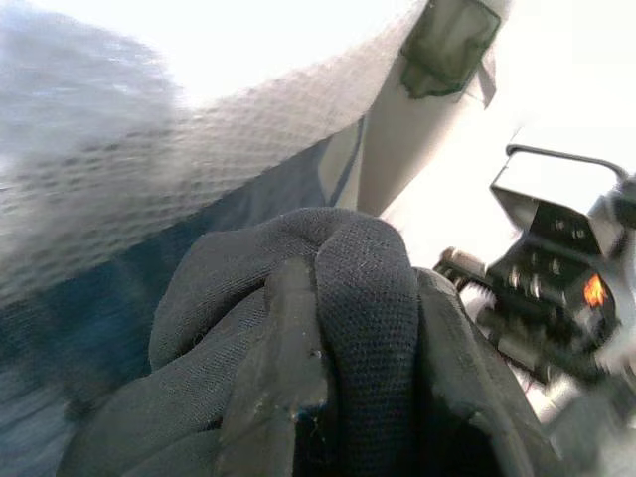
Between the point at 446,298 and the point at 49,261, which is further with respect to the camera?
the point at 49,261

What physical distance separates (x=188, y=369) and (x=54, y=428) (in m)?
0.167

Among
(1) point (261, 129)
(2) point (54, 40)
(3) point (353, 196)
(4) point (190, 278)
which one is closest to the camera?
(2) point (54, 40)

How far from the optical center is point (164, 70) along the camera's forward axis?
129 millimetres

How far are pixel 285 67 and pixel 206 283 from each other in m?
0.107

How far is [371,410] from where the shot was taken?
6.1cm

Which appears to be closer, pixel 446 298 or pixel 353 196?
pixel 446 298

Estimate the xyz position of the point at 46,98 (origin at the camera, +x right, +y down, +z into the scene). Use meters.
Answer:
(-0.074, -0.038, 0.108)

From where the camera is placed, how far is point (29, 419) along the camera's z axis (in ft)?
0.640

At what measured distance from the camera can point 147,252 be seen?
19.3 cm

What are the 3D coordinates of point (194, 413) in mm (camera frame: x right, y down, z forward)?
(-28, 38, 88)

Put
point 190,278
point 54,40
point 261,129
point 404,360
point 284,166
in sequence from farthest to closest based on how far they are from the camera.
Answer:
1. point 284,166
2. point 261,129
3. point 190,278
4. point 54,40
5. point 404,360

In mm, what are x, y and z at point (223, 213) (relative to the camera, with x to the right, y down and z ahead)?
(-53, -14, 220)

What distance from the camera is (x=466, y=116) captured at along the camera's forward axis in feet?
1.354

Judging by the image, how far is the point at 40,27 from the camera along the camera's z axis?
0.096m

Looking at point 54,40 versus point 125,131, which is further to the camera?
point 125,131

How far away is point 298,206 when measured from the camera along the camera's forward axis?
30.5 centimetres

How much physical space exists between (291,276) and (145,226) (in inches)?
4.73

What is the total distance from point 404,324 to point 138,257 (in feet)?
0.525

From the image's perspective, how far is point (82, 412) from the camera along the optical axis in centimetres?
21.8

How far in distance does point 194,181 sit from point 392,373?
146mm

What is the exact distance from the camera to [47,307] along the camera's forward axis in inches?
6.72
